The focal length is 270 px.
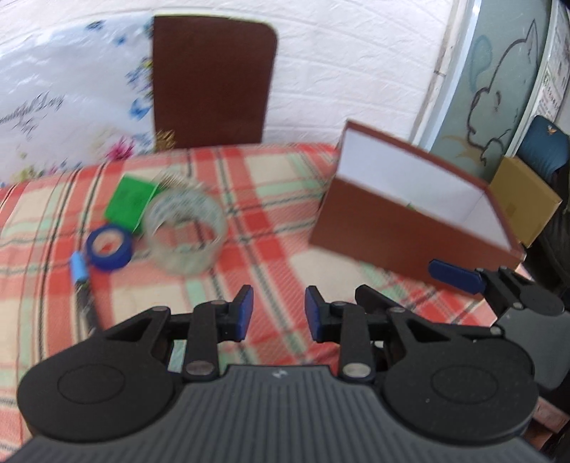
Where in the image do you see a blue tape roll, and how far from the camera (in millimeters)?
(108, 249), 241 millimeters

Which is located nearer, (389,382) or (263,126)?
(389,382)

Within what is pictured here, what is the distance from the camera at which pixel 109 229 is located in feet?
0.848

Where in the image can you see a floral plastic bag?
(64, 88)

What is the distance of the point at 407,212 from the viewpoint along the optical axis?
0.241 metres

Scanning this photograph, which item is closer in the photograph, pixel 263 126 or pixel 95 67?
pixel 95 67

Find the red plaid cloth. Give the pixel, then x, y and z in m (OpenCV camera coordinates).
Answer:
[270,221], at (-0.009, -0.012, 0.339)

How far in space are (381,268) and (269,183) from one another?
0.649ft

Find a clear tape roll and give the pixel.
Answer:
(185,235)

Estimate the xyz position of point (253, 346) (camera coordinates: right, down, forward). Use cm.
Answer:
(-2.1, 10.2, 22.0)

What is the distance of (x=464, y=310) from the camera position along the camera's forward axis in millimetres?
279

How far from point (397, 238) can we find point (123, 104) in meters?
0.435

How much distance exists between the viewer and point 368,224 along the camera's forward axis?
0.268 m

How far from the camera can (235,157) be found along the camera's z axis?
0.423 m

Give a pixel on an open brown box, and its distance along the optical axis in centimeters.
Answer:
(399, 231), 26.1 centimeters

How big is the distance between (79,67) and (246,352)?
447 millimetres

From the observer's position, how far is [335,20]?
0.385 m

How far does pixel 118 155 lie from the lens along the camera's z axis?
0.388 meters

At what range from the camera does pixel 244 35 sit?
1.121 feet

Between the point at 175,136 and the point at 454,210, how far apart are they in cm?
51.0

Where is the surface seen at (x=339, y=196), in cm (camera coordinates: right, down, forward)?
(6.0, -3.4, 25.6)

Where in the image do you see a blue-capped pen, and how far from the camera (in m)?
(80,281), 0.206 m

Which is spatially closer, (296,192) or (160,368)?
(160,368)
